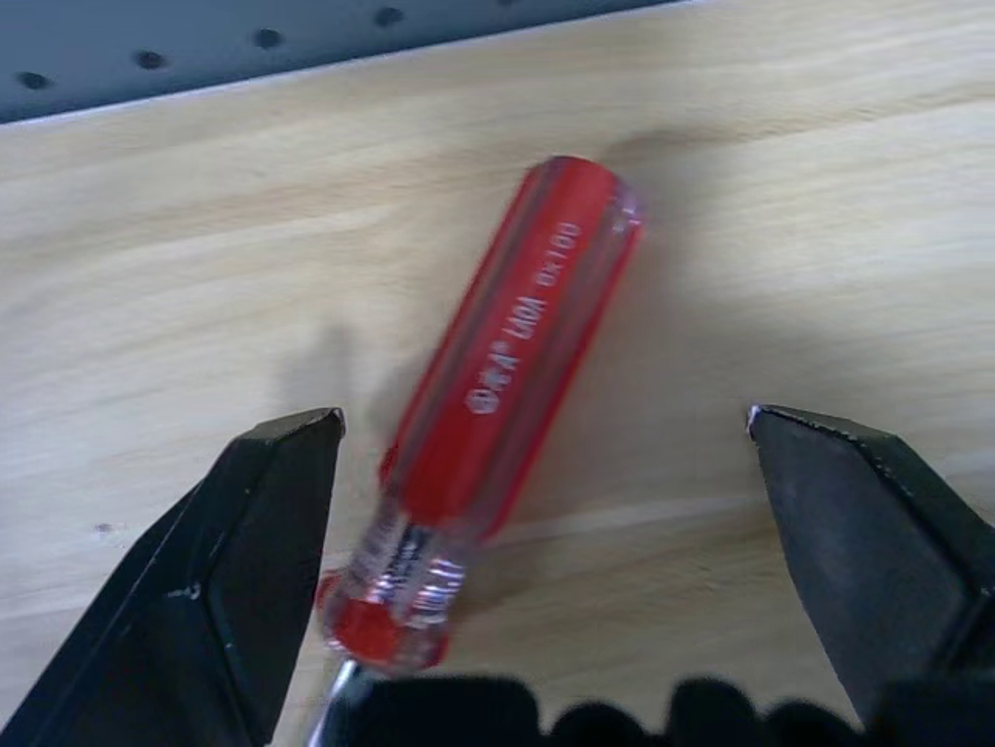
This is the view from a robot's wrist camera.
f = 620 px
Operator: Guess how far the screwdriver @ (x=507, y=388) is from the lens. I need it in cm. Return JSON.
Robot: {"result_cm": 9.9}
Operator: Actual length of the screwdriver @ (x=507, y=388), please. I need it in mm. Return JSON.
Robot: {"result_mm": 90}
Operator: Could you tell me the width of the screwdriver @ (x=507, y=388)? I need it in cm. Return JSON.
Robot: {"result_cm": 2.3}
